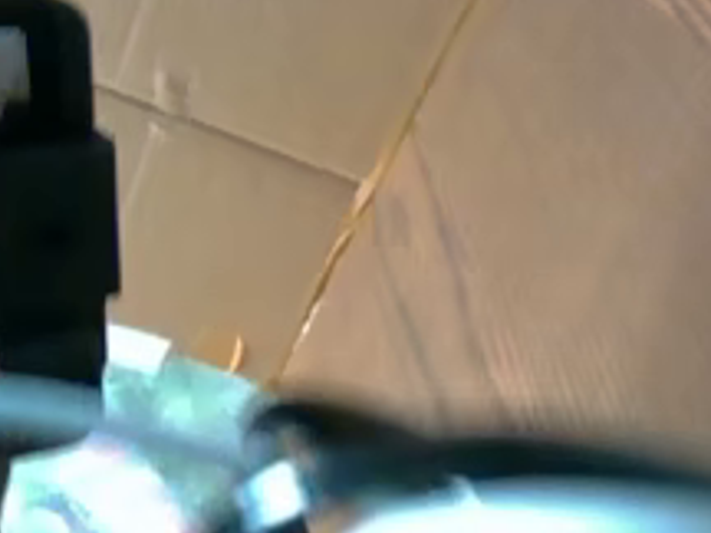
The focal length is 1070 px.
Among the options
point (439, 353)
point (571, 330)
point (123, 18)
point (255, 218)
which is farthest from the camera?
point (255, 218)

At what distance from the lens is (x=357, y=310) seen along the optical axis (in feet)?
2.699

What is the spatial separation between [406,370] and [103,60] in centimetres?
34.1

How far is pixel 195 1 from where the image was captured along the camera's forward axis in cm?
80.3

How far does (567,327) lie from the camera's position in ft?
1.667

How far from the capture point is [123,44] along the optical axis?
32.07 inches

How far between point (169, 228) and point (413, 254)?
24.9 centimetres

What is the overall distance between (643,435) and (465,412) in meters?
0.170

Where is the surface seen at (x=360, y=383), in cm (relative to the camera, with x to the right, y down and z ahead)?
(0.3, 8.4, 75.7)

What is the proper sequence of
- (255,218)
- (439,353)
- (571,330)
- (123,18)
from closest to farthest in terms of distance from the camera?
1. (571,330)
2. (439,353)
3. (123,18)
4. (255,218)

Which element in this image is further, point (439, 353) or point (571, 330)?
point (439, 353)

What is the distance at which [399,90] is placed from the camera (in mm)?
847

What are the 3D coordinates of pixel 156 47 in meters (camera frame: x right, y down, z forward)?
(-0.150, -0.162, 0.818)

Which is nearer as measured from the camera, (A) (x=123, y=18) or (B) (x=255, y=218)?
(A) (x=123, y=18)

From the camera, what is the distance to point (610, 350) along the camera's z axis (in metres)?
0.466

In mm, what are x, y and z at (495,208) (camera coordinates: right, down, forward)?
(82, -32, 641)

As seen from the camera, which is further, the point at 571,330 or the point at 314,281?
the point at 314,281

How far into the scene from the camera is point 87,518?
3.500 ft

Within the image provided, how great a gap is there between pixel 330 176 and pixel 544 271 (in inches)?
14.15

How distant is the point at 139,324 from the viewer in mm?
945

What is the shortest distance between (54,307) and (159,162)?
0.720 metres

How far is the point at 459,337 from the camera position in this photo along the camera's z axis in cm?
62.1

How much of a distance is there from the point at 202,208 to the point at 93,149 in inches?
29.19
